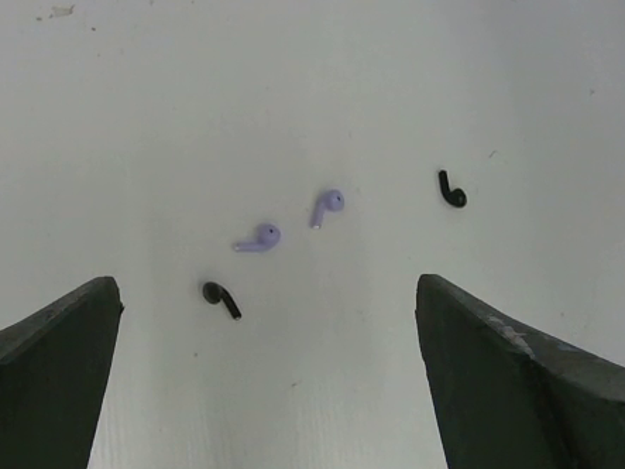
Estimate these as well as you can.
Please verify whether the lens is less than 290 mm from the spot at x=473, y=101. no
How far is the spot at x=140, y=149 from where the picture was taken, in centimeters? 37.9 cm
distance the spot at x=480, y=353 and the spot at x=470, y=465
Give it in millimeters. 24 mm
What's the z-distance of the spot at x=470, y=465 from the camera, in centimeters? 11.3 cm
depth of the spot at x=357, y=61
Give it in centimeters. 44.4 cm
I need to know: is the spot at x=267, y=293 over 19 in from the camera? no
